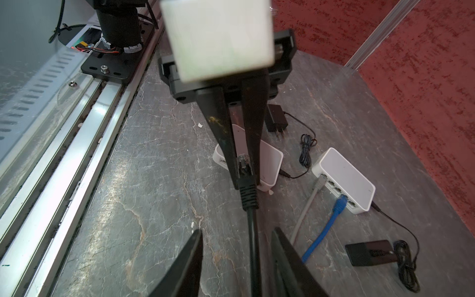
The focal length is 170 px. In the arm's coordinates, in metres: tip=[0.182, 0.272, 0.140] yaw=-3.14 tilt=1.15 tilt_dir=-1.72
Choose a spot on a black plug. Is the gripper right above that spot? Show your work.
Black plug: at (244, 164)
Where the gripper would land: (197, 261)
Gap right in the picture ≈ 0.011 m
Gap up in the picture ≈ 0.052 m
Picture right, in the arm's axes = (cos(yaw), sin(yaw)) = (cos(-3.14), sin(-3.14)) = (-1.000, -0.002)
Picture up, in the arm's axes = (-sin(yaw), cos(yaw)) = (0.002, -1.000)
Move = gap right · picture right + gap up · picture up = 0.011 · (-1.000, -0.002) + 0.052 · (0.002, -1.000) = (-0.011, -0.052) m
Goal = tip + move = (0.182, 0.272) + (-0.011, -0.052) = (0.171, 0.220) m
Distance to move = √((-0.011)² + (-0.052)²) = 0.053 m
Lined up (within 0.02 m)? 0.053 ≥ 0.02, so no
